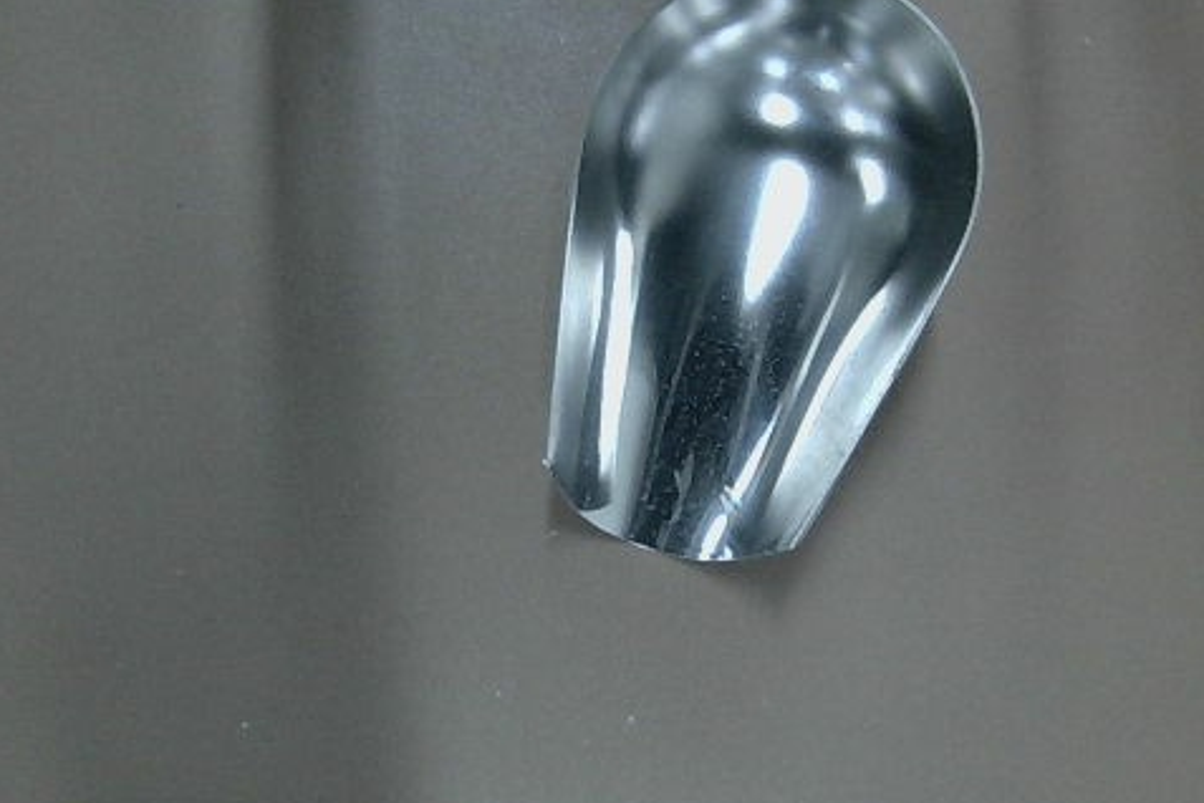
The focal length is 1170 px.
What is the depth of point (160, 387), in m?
0.309
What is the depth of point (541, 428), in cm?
31.6
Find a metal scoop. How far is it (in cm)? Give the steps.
Location: (781, 172)
Edges: (579, 171), (960, 247)
Span in pixels = √((960 − 579)² + (247 − 171)²) = 389 px
Real span ≈ 9.5 cm
Depth = focal length × real span / span in pixels = 1170 × 9.5 / 389 = 28.6 cm
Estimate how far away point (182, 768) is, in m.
0.306
